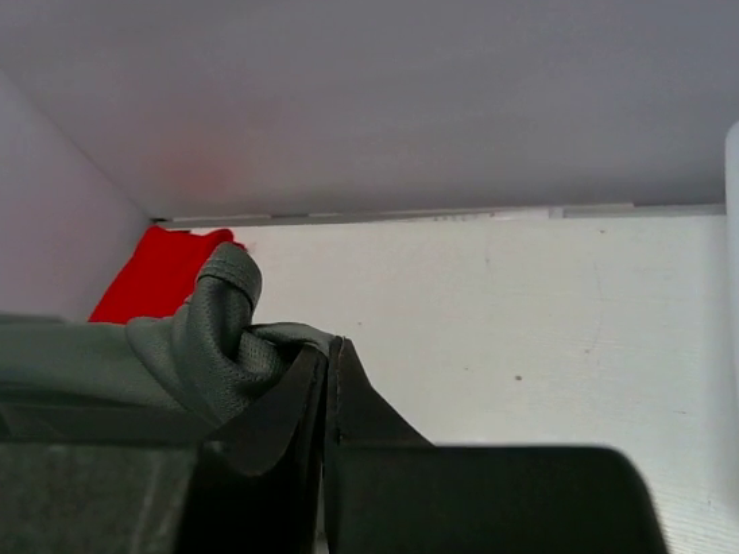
How much further from the lens than the point at (693, 264) is the point at (398, 183)?
Answer:
The point at (398, 183) is farther from the camera than the point at (693, 264) by 185 millimeters.
How much further from the lens than the point at (719, 508) is the point at (672, 166)?
Answer:
The point at (672, 166) is farther from the camera than the point at (719, 508) by 167 millimeters.
How much further from the lens than the point at (732, 38) is the point at (117, 130)?
Answer:
The point at (117, 130) is farther from the camera than the point at (732, 38) by 357 millimeters.
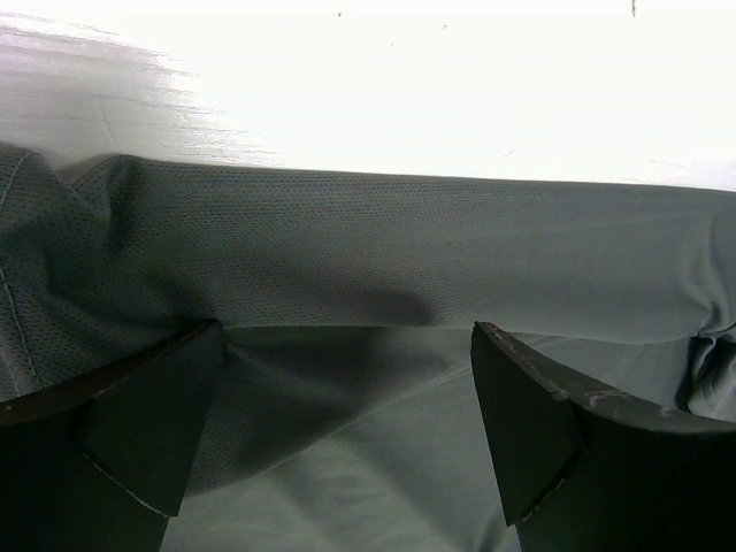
How much further from the lens than the point at (193, 32) is the point at (222, 304)?
Answer:
The point at (222, 304) is farther from the camera than the point at (193, 32) by 29 millimeters.
How much further from the lens than the point at (31, 132) is the point at (443, 154)?
Answer:
The point at (443, 154) is farther from the camera than the point at (31, 132) by 54 millimeters.
How much further from the lens than the point at (245, 395) is the point at (362, 499)?
Answer:
The point at (362, 499) is farther from the camera than the point at (245, 395) by 50 millimeters.
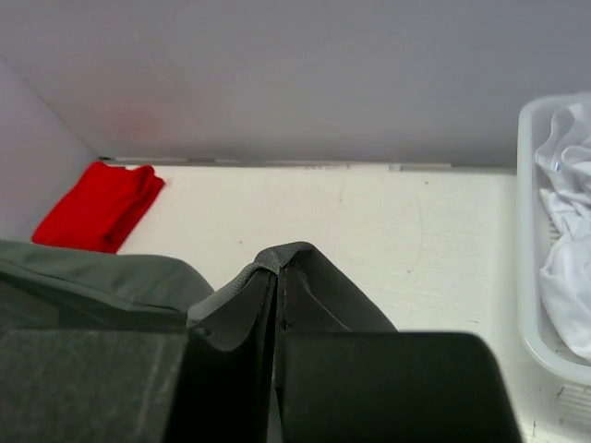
How much further from the lens than the point at (23, 249) is the point at (491, 114)?
Answer:
The point at (491, 114) is farther from the camera than the point at (23, 249) by 137 millimeters.
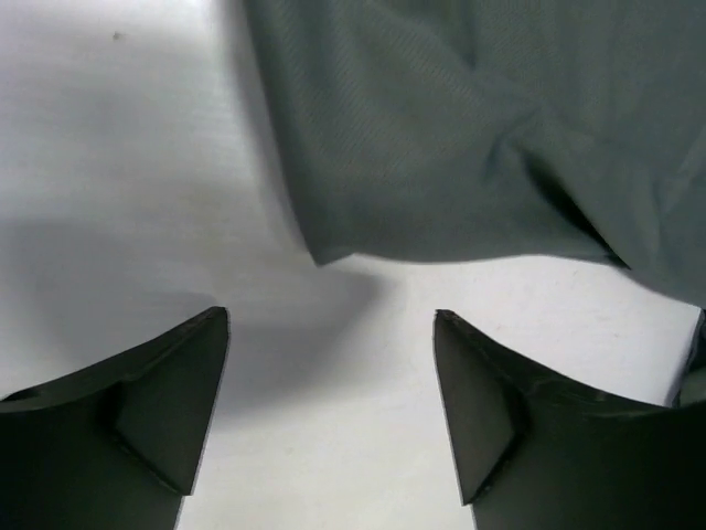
How much further from the lens than the point at (537, 413) is the point at (205, 66)?
Answer:
The point at (205, 66) is farther from the camera than the point at (537, 413) by 50 millimeters.
